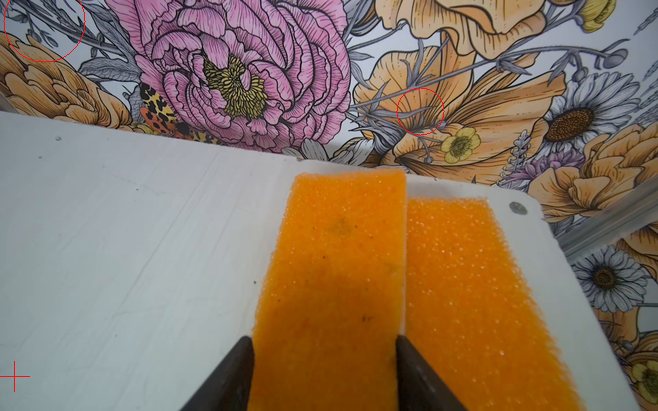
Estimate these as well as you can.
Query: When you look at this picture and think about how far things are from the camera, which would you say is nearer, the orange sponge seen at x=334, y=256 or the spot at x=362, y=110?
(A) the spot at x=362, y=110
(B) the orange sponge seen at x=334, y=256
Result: (B) the orange sponge seen at x=334, y=256
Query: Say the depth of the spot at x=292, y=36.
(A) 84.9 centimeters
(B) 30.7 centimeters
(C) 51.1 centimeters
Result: (B) 30.7 centimeters
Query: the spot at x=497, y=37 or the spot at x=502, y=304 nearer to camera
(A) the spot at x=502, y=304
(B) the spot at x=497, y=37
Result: (A) the spot at x=502, y=304
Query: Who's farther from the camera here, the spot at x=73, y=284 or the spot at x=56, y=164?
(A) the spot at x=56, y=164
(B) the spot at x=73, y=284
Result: (A) the spot at x=56, y=164
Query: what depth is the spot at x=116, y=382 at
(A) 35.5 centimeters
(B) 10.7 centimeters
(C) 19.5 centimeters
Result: (B) 10.7 centimeters
